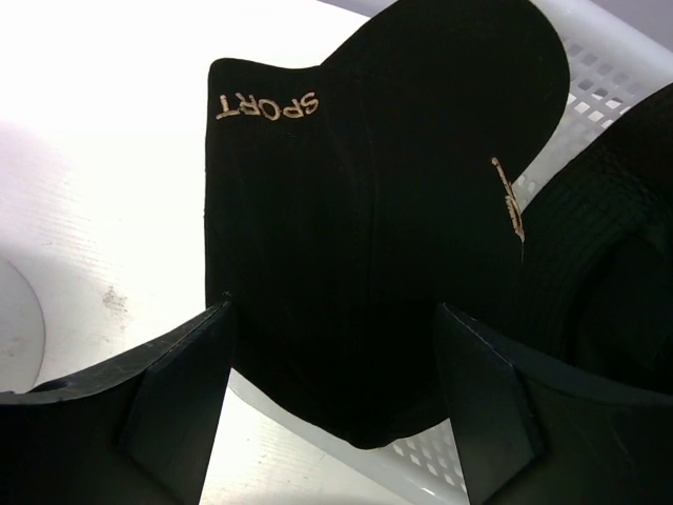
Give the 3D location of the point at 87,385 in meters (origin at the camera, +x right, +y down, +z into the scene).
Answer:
(-0.044, 0.024, 0.073)

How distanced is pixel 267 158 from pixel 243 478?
238 mm

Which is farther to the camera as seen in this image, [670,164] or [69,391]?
[670,164]

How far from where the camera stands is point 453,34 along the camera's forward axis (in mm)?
200

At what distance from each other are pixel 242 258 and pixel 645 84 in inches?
9.41

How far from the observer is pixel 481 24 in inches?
8.07

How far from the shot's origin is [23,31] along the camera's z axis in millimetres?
290

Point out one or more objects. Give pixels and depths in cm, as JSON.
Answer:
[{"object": "black cap marked SPORT", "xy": [358, 210], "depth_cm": 15.5}, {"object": "black bucket hat", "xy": [615, 242], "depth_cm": 23.3}]

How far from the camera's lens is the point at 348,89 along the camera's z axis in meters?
0.172

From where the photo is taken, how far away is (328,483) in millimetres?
293

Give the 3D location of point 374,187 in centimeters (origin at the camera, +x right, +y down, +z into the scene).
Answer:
(1.5, -2.4, 15.7)

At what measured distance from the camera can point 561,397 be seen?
6.1 cm

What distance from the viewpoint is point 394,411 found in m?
0.155

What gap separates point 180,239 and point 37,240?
97 mm

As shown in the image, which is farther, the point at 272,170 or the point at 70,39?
the point at 70,39

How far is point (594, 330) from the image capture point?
0.728 ft

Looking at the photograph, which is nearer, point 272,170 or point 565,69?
point 272,170

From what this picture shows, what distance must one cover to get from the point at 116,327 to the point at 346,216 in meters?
0.213
